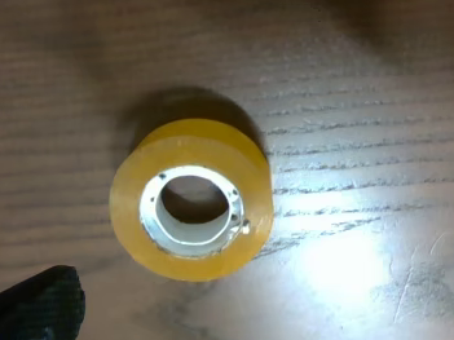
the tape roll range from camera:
13.0 cm
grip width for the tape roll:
5.2 cm
